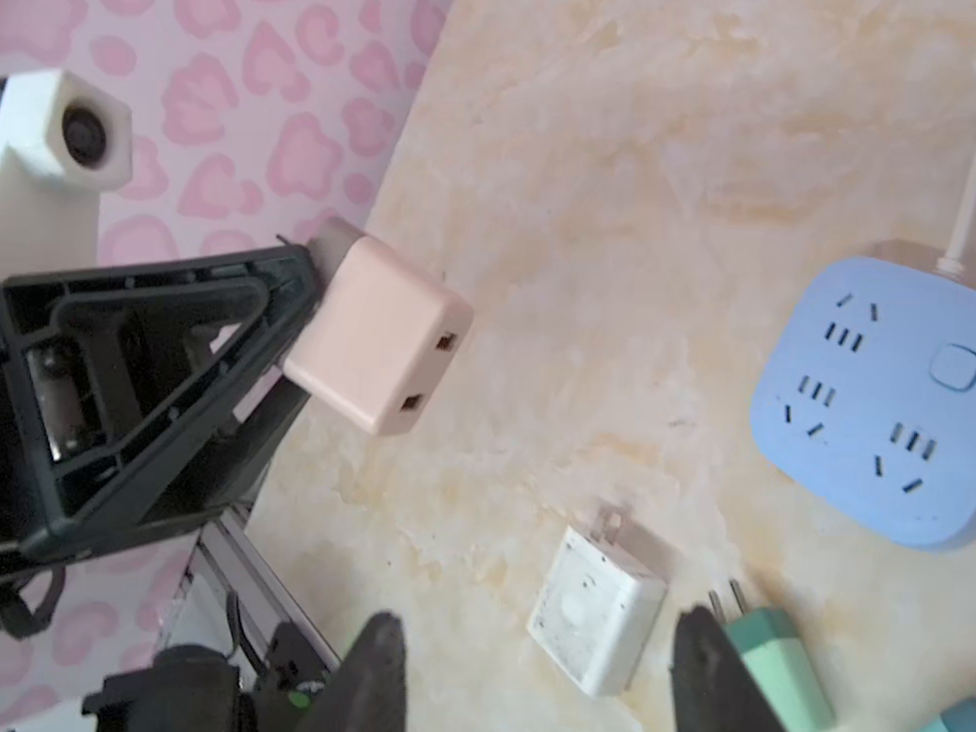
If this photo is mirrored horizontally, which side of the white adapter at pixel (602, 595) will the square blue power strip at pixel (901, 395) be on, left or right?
Left
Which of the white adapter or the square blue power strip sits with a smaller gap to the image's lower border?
The white adapter
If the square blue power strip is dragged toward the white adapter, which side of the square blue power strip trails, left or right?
Right
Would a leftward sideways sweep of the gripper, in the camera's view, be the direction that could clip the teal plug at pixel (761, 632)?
No
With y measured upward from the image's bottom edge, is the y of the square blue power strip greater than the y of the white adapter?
Yes
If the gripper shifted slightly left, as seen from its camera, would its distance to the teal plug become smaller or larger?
Larger
